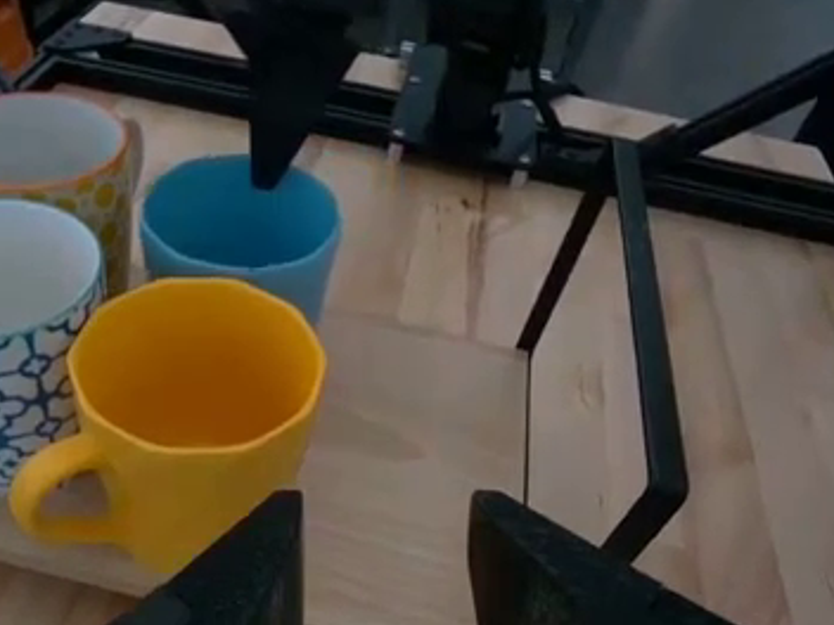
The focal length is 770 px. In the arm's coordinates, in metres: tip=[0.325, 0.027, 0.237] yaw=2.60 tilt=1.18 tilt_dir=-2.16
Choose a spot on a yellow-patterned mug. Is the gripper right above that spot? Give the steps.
Yellow-patterned mug: pixel (31, 145)
Spot straight below the gripper: below the picture
Offset right in the picture: about -0.135 m
Offset up in the picture: about 0.258 m
Picture right, in the arm's axes = (cos(yaw), sin(yaw)) = (cos(2.60), sin(2.60)) = (-0.857, 0.516)
Picture up, in the arm's axes = (-sin(yaw), cos(yaw)) = (-0.516, -0.857)
Move = offset right * picture right + offset up * picture up = -0.135 * (-0.857, 0.516) + 0.258 * (-0.516, -0.857) = (-0.017, -0.291) m
Target = tip + move = (0.325, 0.027) + (-0.017, -0.291) = (0.308, -0.264) m
Length of the move = sqrt((-0.017)^2 + (-0.291)^2) = 0.291 m
Lined up (within 0.02 m)? 0.291 >= 0.02, so no
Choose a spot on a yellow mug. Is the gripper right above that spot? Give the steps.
Yellow mug: pixel (195, 361)
Spot straight below the gripper: below the picture
Offset right in the picture: about -0.052 m
Offset up in the picture: about 0.167 m
Picture right, in the arm's axes = (cos(yaw), sin(yaw)) = (cos(2.60), sin(2.60)) = (-0.857, 0.516)
Picture up, in the arm's axes = (-sin(yaw), cos(yaw)) = (-0.516, -0.857)
Move = offset right * picture right + offset up * picture up = -0.052 * (-0.857, 0.516) + 0.167 * (-0.516, -0.857) = (-0.042, -0.170) m
Target = tip + move = (0.325, 0.027) + (-0.042, -0.170) = (0.283, -0.143) m
Length of the move = sqrt((-0.042)^2 + (-0.170)^2) = 0.175 m
Lined up (within 0.02 m)? 0.175 >= 0.02, so no
